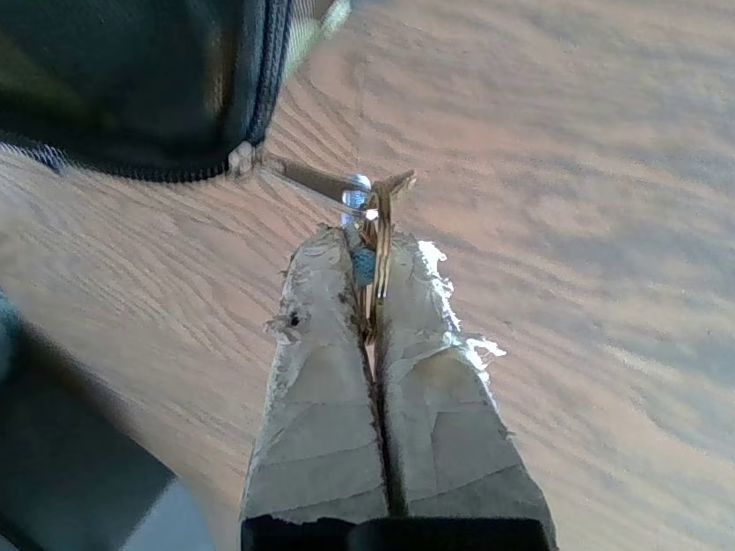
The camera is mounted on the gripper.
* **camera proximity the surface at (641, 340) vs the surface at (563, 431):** The surface at (641, 340)
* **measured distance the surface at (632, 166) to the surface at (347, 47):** 14.1 centimeters
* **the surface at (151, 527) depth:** 47.6 centimeters
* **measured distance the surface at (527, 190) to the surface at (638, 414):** 16.2 centimeters
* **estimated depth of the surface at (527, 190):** 28.7 centimeters
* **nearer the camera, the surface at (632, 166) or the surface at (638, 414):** The surface at (632, 166)
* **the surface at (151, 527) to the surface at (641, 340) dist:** 41.6 centimeters
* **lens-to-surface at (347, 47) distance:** 27.2 centimeters
